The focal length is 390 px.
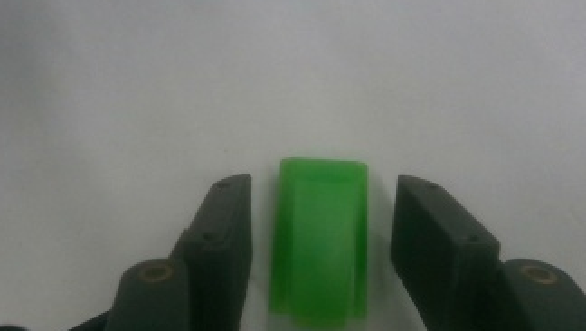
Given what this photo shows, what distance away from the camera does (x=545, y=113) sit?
0.126 m

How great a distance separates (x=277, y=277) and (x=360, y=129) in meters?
0.053

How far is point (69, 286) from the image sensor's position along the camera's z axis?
110 mm

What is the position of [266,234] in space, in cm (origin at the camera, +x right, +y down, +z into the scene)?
(-0.8, 2.0, 11.5)

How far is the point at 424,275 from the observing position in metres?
0.079

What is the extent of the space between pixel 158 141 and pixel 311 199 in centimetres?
5.3

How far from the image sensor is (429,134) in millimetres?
124

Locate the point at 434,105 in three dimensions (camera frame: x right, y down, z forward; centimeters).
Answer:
(4.5, -1.9, 12.7)

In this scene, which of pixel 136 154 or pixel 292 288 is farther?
pixel 136 154

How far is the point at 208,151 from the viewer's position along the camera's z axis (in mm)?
122

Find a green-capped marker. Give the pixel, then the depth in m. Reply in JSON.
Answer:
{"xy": [319, 241], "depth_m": 0.099}

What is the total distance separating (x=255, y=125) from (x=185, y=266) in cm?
6.5

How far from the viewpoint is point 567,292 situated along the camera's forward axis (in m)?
0.061

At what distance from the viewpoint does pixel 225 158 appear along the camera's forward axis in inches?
4.76

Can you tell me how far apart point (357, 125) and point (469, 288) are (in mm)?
66

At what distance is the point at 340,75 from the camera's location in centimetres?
12.9

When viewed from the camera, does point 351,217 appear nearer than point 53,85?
Yes

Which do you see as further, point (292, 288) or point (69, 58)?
point (69, 58)
